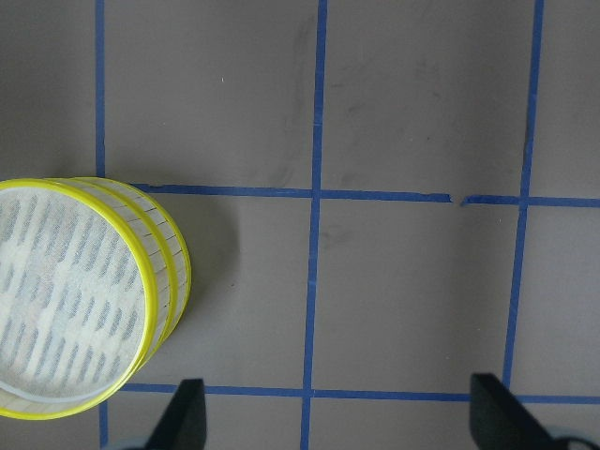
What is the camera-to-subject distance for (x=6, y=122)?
1.580 feet

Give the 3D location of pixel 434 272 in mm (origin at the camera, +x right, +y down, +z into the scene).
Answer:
(149, 58, 502)

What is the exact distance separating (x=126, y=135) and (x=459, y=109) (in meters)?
0.37

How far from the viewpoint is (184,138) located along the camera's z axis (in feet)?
1.59

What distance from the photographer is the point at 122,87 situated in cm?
47.8

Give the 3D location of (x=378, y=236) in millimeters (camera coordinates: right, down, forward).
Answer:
(83, 17, 497)

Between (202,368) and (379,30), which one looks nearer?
(379,30)

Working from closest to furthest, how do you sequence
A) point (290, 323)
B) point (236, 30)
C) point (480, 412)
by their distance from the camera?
point (480, 412) < point (236, 30) < point (290, 323)

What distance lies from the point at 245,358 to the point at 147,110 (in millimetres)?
306

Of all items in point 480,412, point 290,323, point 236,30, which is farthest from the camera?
point 290,323

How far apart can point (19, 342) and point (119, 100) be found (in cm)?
26.9

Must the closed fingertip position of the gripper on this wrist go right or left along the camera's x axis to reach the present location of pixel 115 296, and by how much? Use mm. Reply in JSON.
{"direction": "left", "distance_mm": 193}

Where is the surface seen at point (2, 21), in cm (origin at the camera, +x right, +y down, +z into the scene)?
(-33.2, -22.0, 46.9)

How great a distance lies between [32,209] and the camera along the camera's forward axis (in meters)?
0.41

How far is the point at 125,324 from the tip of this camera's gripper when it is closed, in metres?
0.32

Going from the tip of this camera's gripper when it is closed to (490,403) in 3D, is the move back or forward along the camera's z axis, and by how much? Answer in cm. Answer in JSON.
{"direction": "back", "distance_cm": 3.0}

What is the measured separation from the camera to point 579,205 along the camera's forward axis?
49.4cm

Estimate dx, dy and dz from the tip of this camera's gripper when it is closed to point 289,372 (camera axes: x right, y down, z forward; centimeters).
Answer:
(-3.0, 11.9, 35.5)

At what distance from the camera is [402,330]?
51.0 centimetres

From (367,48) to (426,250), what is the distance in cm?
23.5

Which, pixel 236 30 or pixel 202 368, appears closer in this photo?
pixel 236 30

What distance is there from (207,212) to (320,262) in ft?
0.46

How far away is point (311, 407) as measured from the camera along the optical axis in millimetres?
520

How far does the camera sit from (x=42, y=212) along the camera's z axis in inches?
15.95

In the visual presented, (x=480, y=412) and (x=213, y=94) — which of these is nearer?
(x=480, y=412)

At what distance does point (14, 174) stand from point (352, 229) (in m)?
0.39

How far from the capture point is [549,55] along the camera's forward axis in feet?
1.56
